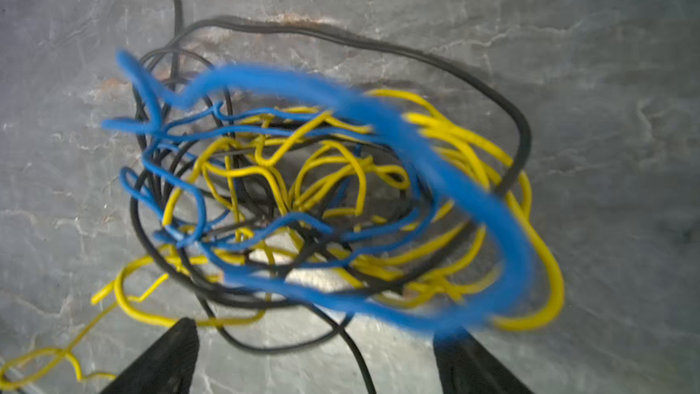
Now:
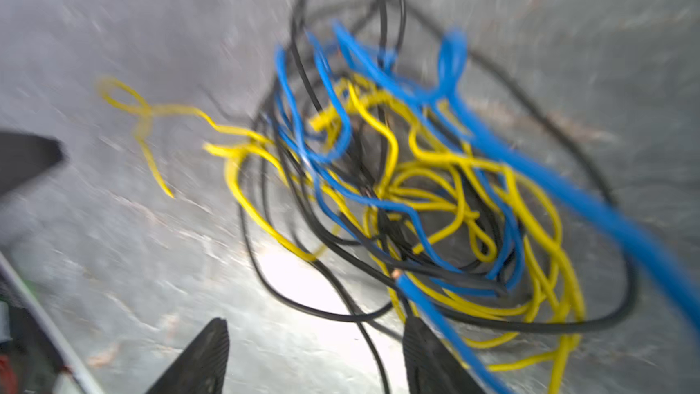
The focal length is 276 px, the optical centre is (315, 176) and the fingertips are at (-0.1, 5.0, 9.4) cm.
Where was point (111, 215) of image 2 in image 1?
[1, 228]
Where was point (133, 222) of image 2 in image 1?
[19, 228]
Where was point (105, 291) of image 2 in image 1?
[14, 298]
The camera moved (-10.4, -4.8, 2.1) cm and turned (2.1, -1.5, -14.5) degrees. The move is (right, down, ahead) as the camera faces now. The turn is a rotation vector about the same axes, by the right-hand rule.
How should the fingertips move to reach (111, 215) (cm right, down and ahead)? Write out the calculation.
Match in image 1: (1, 228)
Lens distortion: small
Without the rotation = (1, 228) rotated by (-2.1, 1.5, 14.5) degrees = (12, 159)
Disparity in x = 12 − 111 = -99 px
Pixels from centre = 12 − 315 = -303 px
Depth = (focal length × move right − pixels from centre × move ahead) ÷ disparity = (276 × (-10.4) − (-303) × 2.1) ÷ (-99) = (-2870.4 − (-636.3)) ÷ (-99) = -2234.1 ÷ (-99) = 22.6 cm
Right of the camera ≈ -16.9 cm
Down from the camera ≈ 3.0 cm
From the fingertips = (right, down, depth) − fingertips = (-16.9, 3.0, 22.6) − (-0.1, 5.0, 9.4) = (-16.8, -2.0, 13.2) cm
Between the fingers? no
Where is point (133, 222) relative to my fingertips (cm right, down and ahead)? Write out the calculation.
Match in image 1: (19, 228)
Lens distortion: small
Without the rotation = (19, 228) rotated by (-2.1, 1.5, 14.5) degrees = (29, 164)
Disparity in x = 29 − 133 = -104 px
Pixels from centre = 29 − 315 = -286 px
Depth = (focal length × move right − pixels from centre × move ahead) ÷ disparity = (276 × (-10.4) − (-286) × 2.1) ÷ (-104) = (-2870.4 − (-600.6)) ÷ (-104) = -2269.8 ÷ (-104) = 21.8 cm
Right of the camera = (x − centre x) × depth ÷ focal length = (133 − 315) × 21.8 ÷ 276 = -14.4 cm
Down from the camera = (y − centre y) × depth ÷ focal length = (222 − 176) × 21.8 ÷ 276 = 3.6 cm
From the fingertips = (right, down, depth) − fingertips = (-14.4, 3.6, 21.8) − (-0.1, 5.0, 9.4) = (-14.3, -1.4, 12.4) cm
Between the fingers? no
